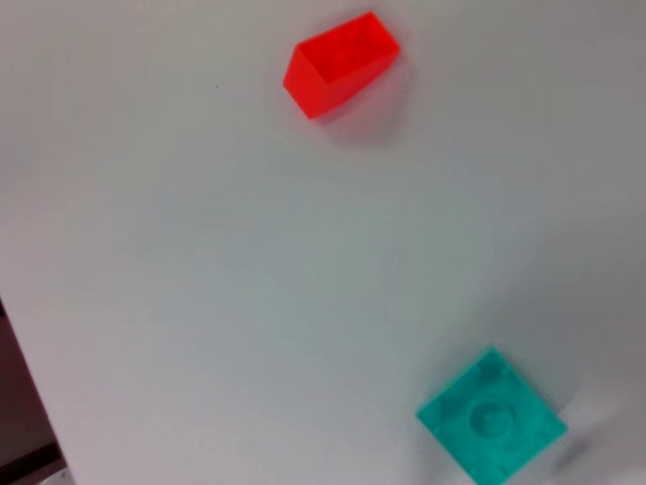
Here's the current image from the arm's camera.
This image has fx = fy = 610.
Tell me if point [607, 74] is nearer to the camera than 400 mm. Yes.
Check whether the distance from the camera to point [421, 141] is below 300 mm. Yes.
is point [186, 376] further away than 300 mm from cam No.
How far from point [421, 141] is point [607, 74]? Around 60 mm.
